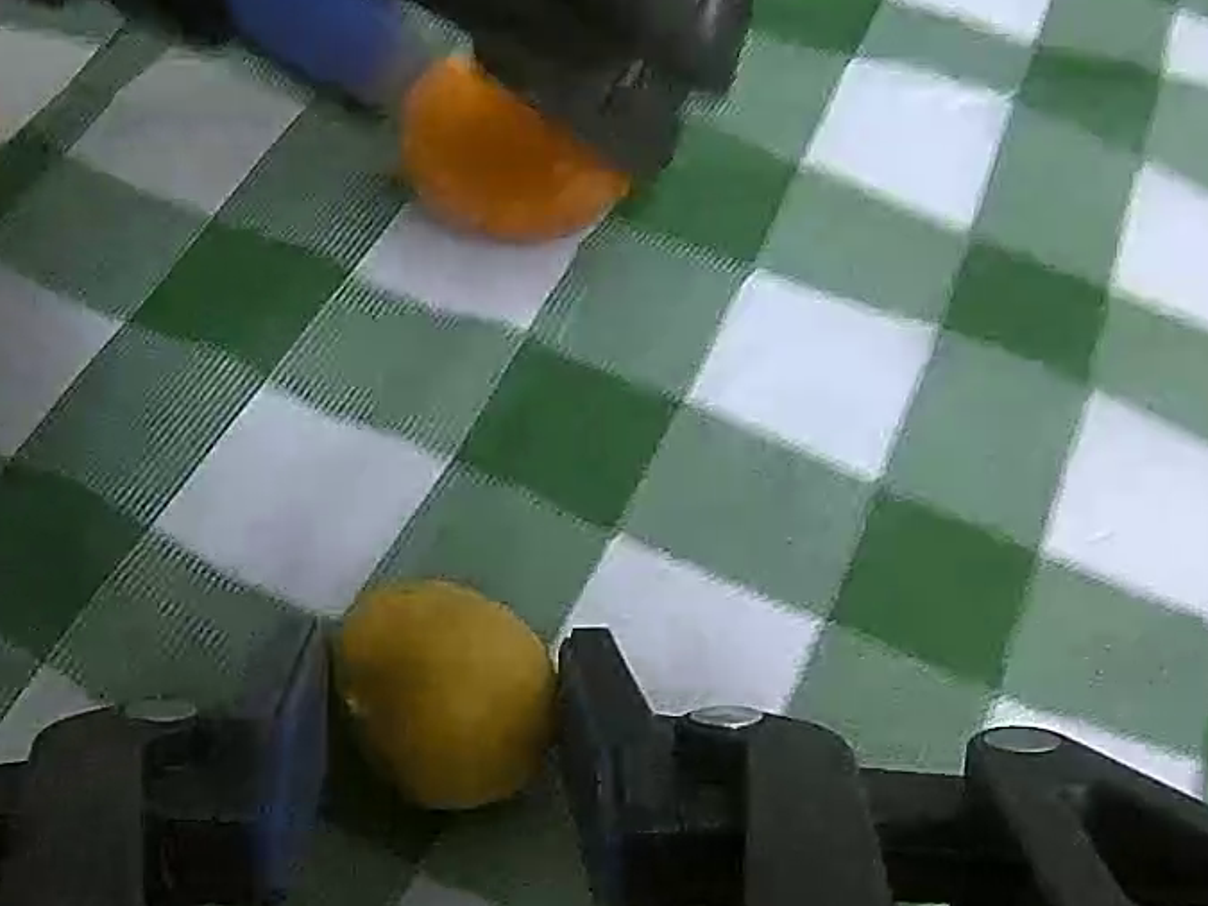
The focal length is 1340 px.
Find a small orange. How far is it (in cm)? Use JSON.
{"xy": [482, 163], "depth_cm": 21.6}
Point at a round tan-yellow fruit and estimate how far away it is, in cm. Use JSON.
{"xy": [442, 672], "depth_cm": 13.6}
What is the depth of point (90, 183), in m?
0.244
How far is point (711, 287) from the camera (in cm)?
22.6
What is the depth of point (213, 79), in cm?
26.0
